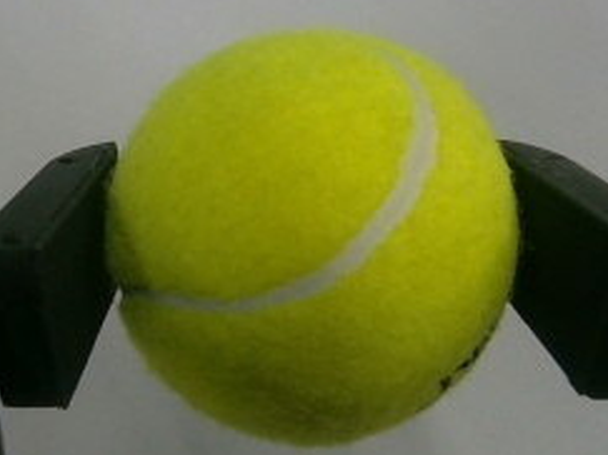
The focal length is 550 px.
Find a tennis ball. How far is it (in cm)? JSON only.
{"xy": [311, 218], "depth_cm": 6.7}
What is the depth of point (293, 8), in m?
0.19
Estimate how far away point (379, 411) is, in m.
0.07
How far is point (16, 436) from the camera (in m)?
0.17
